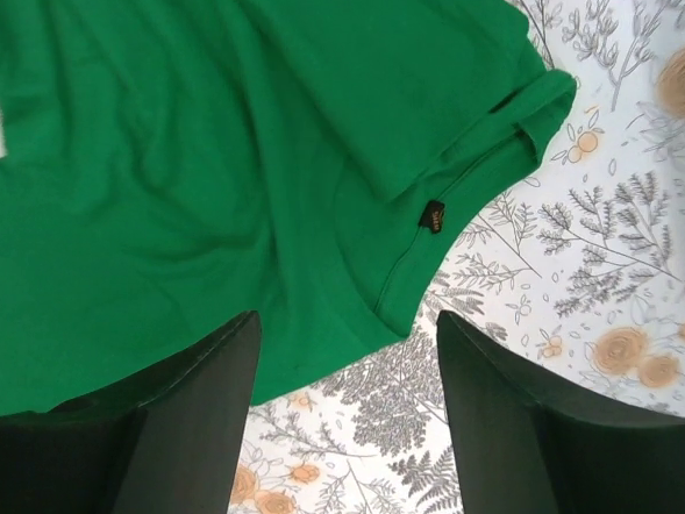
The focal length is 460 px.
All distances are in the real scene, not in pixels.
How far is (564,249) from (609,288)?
48 millimetres

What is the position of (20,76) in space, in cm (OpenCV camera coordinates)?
(-15.7, -8.8, 22.4)

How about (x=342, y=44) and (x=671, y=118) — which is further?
(x=671, y=118)

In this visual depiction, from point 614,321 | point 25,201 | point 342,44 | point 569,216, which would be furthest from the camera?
point 614,321

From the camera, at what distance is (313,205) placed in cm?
26.5

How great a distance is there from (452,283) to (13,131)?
10.29 inches

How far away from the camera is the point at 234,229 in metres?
0.269

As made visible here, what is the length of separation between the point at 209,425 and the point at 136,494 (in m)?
0.032

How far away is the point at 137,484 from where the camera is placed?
0.216 ft

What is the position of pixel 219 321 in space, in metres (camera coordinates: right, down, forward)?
(-0.078, 0.041, 0.290)

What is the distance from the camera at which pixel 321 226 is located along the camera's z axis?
27.0cm

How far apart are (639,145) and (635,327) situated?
0.425ft

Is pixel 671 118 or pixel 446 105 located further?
pixel 671 118

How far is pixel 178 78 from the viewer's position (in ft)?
0.770

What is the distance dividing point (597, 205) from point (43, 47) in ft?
1.047

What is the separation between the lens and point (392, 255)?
282 mm

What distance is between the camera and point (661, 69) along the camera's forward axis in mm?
257

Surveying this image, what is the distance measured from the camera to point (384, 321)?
0.964 ft

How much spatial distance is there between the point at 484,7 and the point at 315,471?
32.3 centimetres

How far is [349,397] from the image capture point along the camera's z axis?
322 mm

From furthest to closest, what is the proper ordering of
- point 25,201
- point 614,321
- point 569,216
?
point 614,321
point 569,216
point 25,201

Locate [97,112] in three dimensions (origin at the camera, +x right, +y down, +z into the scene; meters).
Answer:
(-0.127, -0.075, 0.237)
